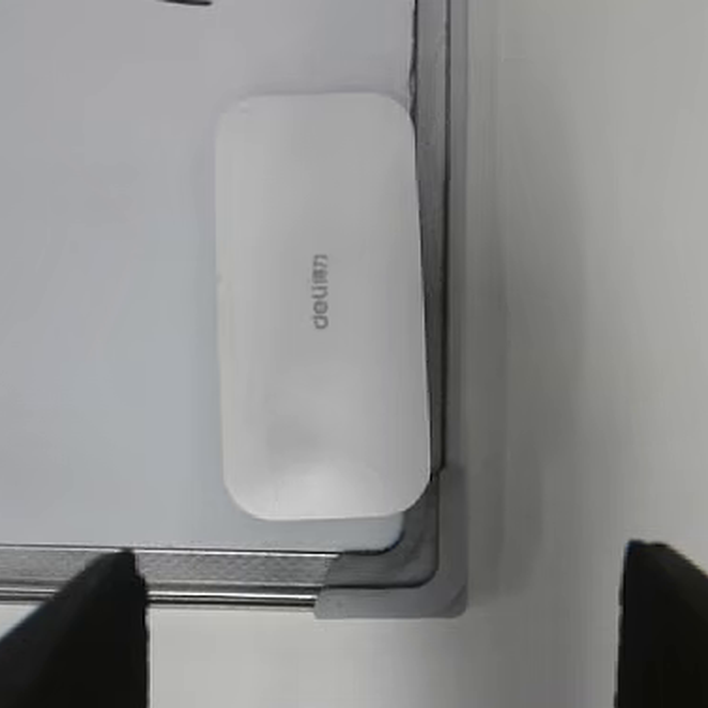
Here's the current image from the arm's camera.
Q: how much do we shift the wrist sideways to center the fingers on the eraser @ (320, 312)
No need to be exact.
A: Around 16 millimeters to the left.
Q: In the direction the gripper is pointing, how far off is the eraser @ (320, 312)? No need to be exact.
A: 184 millimeters from the fingertips.
